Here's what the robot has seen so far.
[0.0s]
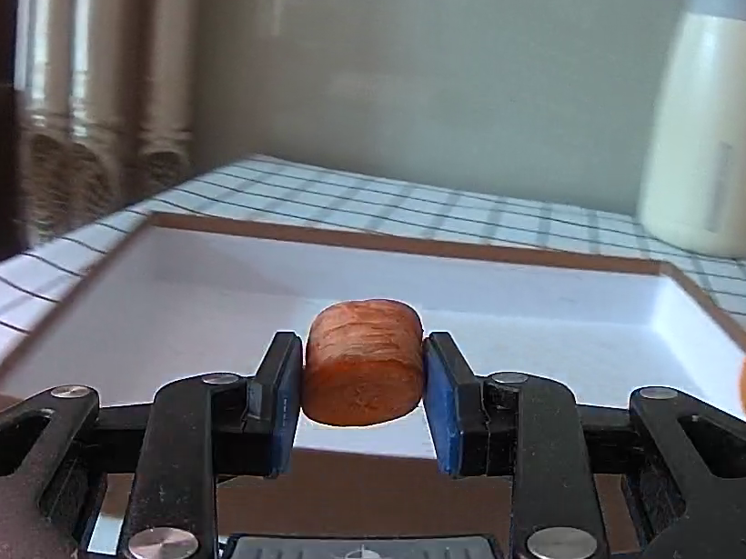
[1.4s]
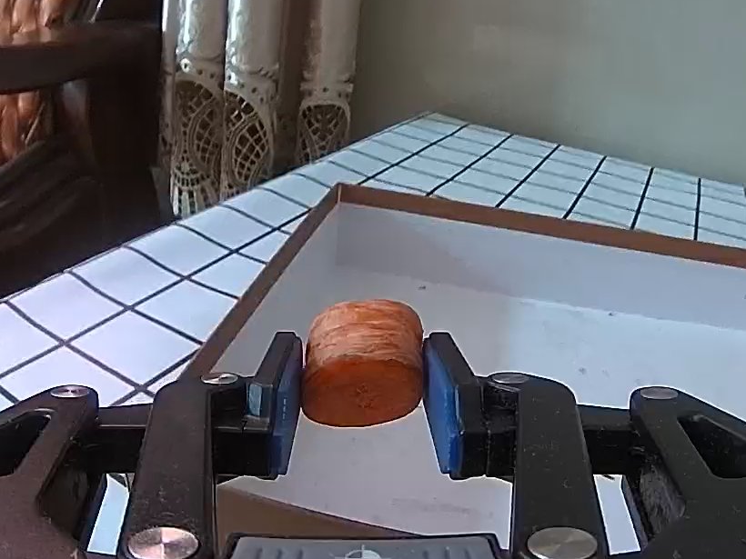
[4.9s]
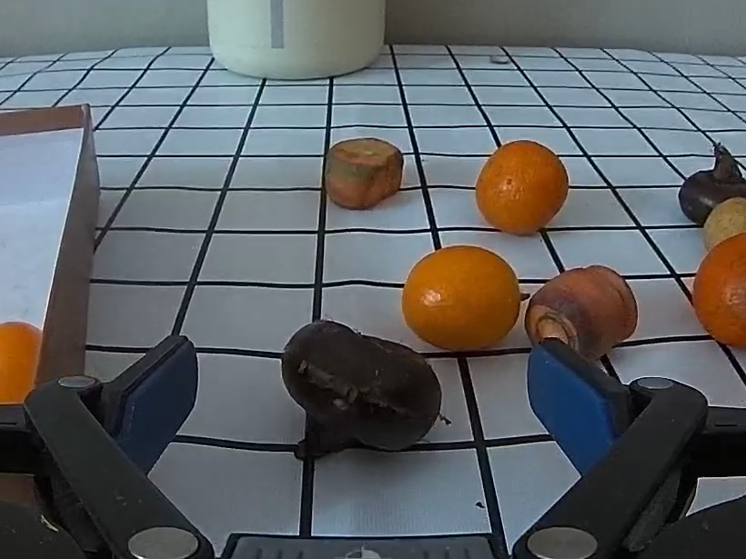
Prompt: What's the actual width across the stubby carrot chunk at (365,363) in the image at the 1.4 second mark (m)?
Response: About 0.022 meters.

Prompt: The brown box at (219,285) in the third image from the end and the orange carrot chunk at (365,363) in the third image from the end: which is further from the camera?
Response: That's the brown box.

